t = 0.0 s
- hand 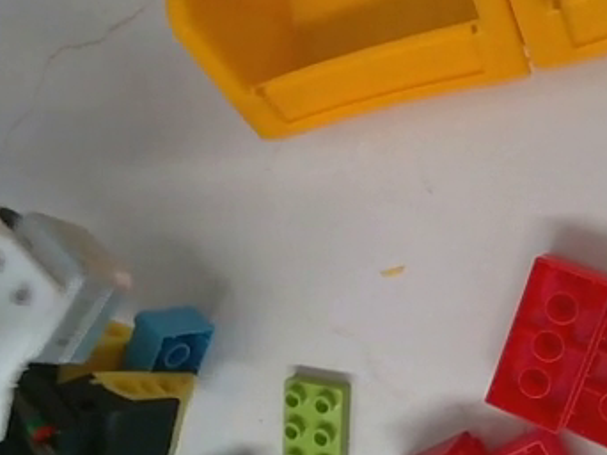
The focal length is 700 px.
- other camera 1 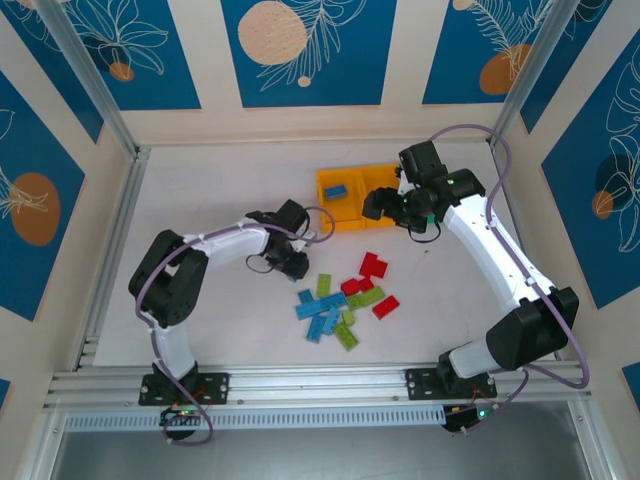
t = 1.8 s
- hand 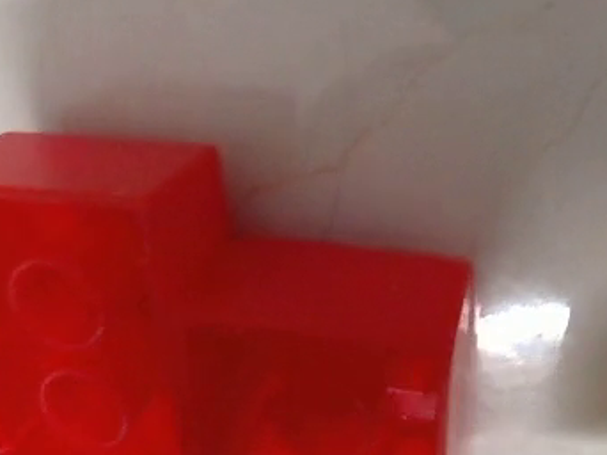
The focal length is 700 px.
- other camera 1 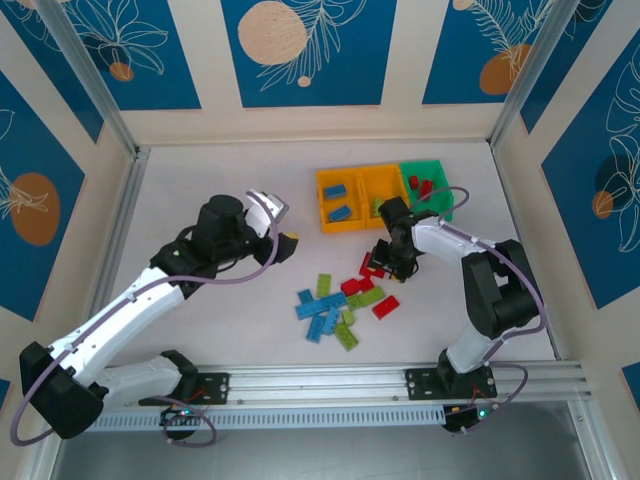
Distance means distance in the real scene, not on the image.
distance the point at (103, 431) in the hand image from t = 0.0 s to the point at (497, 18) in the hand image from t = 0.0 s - 21.3 cm
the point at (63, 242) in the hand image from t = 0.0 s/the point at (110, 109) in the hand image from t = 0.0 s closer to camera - the point at (63, 242) in the hand image from t = 0.0 s
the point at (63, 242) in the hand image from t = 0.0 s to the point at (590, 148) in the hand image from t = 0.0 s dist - 20.2 cm
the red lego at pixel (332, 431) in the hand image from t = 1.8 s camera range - 8.4 cm
